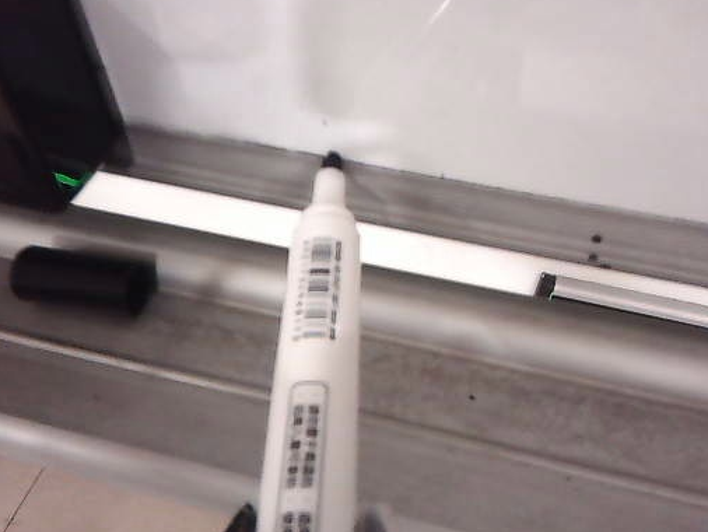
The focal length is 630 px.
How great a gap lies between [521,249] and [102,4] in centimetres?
10.8

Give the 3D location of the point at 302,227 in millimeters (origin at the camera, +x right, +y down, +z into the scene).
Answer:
(-10, -8, 125)

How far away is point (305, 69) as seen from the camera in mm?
135

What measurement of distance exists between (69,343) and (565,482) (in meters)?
0.125

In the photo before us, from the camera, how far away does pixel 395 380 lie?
0.512 feet

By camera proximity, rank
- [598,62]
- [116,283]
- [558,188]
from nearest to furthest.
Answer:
[598,62], [558,188], [116,283]

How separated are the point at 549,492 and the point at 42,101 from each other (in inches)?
5.29

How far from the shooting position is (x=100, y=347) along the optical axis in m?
0.162

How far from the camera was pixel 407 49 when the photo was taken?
125 millimetres

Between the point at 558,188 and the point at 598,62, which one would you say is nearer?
the point at 598,62

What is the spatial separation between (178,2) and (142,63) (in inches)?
0.81

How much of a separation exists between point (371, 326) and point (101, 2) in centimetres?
9.6

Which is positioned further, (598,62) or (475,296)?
(475,296)

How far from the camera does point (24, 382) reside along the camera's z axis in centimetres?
15.5

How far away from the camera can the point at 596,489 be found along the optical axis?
0.137m

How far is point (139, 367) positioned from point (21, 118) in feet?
0.207

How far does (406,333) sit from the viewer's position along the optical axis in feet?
0.538

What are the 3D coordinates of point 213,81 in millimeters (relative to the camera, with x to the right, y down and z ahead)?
(-31, -41, 144)

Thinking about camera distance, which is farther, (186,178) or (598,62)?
(186,178)

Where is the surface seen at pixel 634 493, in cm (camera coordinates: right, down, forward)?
(6.1, 4.9, 13.7)

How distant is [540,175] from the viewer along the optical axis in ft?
0.458

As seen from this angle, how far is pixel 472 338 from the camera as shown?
0.531 feet

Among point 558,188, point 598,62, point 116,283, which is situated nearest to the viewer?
point 598,62
